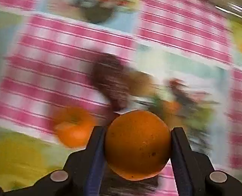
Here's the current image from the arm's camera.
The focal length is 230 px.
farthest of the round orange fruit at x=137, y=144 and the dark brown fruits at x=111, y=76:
the dark brown fruits
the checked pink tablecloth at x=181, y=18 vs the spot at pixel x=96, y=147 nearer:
the spot at pixel x=96, y=147
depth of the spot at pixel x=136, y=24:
25.8 cm
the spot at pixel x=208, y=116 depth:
23.9 cm
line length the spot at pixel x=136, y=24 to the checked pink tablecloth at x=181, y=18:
6.3 cm
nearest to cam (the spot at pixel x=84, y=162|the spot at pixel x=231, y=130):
the spot at pixel x=84, y=162
